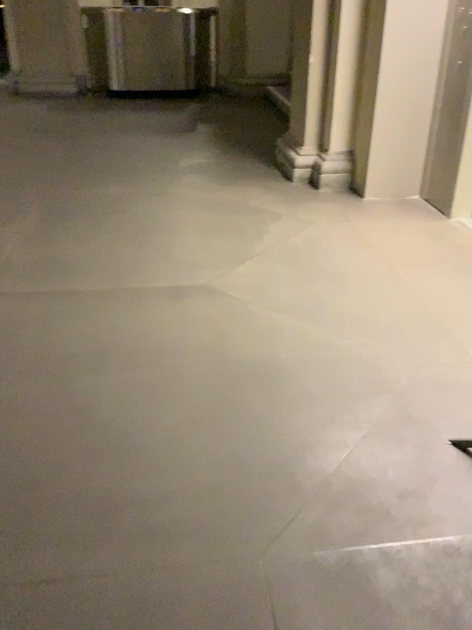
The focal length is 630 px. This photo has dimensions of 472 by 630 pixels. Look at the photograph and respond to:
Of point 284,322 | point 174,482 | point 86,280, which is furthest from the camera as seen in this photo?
point 86,280

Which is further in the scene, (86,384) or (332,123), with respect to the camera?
(332,123)

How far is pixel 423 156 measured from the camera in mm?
4408

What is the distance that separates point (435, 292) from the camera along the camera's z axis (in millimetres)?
3182

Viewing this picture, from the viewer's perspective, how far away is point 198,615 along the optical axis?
1.57 meters

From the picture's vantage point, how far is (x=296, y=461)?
207cm

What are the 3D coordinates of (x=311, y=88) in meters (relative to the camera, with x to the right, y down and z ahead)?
(0.56, -1.68, 4.66)

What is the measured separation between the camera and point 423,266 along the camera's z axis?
3.48 meters

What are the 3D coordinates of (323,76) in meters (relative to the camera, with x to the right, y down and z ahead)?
(0.64, -1.74, 4.58)

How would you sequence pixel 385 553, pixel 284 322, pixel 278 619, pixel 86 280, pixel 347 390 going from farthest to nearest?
pixel 86 280 > pixel 284 322 > pixel 347 390 > pixel 385 553 > pixel 278 619

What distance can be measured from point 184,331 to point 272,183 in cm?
233

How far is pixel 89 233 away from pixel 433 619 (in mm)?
2893

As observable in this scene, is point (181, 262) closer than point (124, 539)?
No

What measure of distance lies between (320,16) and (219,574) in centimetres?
397

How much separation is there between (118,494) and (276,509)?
47 cm

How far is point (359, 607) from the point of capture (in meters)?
1.59

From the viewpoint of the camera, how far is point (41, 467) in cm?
201

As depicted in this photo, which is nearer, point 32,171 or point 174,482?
point 174,482

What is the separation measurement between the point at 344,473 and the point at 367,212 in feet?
8.54

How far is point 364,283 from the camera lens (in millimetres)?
3261

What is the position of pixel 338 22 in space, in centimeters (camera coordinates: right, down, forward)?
(70, -201, 432)

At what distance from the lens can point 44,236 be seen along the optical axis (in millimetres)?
3744

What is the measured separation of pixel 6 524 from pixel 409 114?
364 cm
